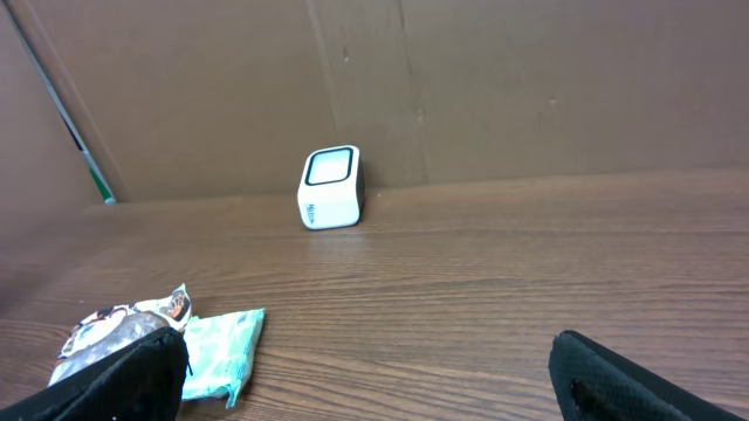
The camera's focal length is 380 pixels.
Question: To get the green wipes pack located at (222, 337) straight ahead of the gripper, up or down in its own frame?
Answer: down

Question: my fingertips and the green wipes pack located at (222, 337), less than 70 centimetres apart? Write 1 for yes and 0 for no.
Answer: 1

